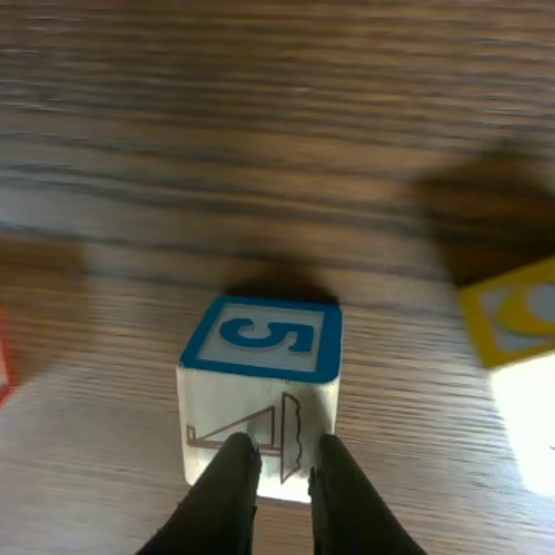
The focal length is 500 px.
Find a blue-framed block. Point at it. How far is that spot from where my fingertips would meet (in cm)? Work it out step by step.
Where the fingertips would meet: at (279, 459), depth ≈ 9.5 cm
Blue-framed block: at (324, 372), depth ≈ 9.4 cm
Ahead = object depth − fingertip depth = 9.4 − 9.5 = -0.1 cm
Right of the fingertips ≈ 0.8 cm
Down from the fingertips ≈ -1.7 cm
Distance = √(ahead² + right² + down²) = √((-0.1)² + 0.8² + (-1.7)²) = 1.9 cm
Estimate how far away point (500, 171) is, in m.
0.098
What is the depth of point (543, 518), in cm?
13.3
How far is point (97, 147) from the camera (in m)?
0.109
